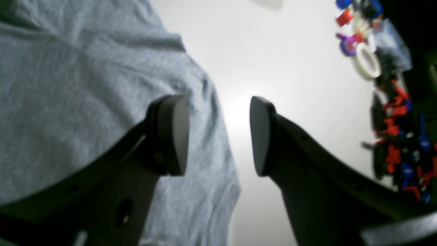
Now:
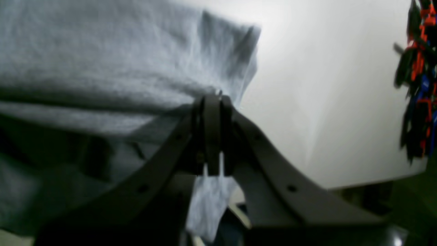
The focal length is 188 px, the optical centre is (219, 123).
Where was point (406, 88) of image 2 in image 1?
[389, 178]
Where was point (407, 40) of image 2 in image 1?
[374, 135]
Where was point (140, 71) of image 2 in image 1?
hidden
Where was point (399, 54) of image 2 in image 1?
[370, 149]
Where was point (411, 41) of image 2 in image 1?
[379, 135]
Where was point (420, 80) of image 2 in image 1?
[401, 169]
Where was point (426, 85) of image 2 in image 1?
[409, 171]
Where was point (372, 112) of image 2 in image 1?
hidden
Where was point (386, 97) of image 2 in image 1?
hidden
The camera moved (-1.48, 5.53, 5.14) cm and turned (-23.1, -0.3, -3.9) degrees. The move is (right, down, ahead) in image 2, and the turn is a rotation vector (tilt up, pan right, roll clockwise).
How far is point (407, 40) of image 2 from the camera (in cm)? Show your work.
Same point in image 1: (374, 135)
Lens distortion: too large to triangulate
Estimated depth ≈ 41.8 cm
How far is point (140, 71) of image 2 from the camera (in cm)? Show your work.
Same point in image 1: hidden, so can't triangulate
Estimated depth ≈ 15.0 cm
